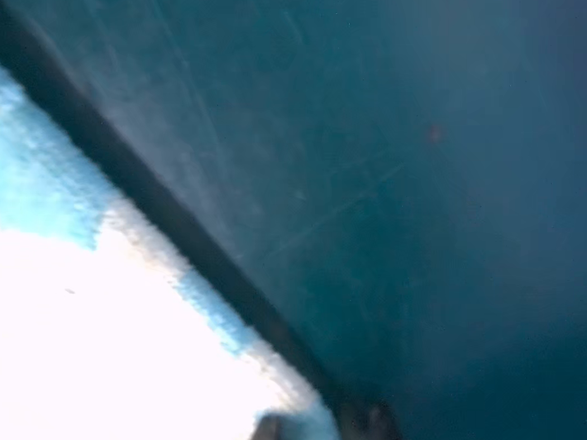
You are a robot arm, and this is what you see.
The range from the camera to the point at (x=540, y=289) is 0.087 meters.
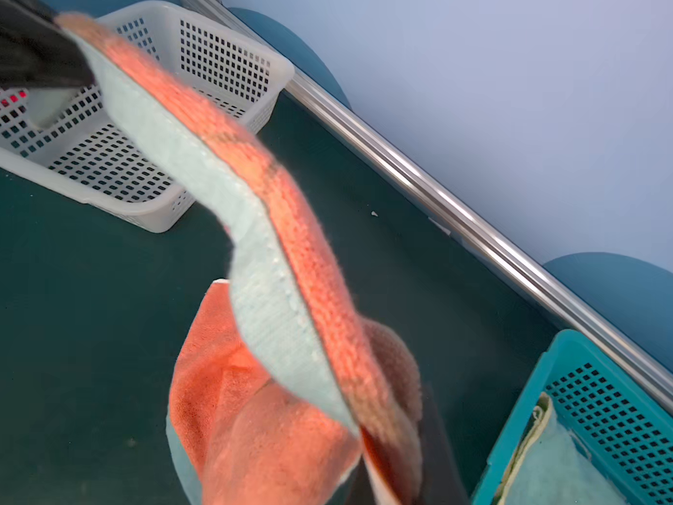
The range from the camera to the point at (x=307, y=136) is 0.608 meters.
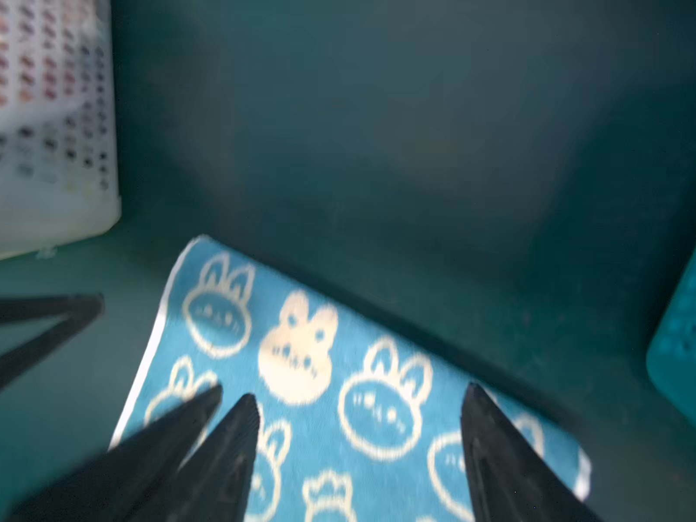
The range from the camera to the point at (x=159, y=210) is 0.224 meters.
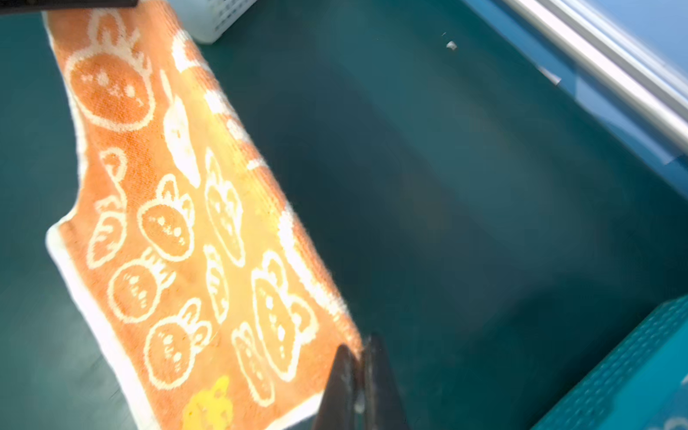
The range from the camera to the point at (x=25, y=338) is 0.251 meters.
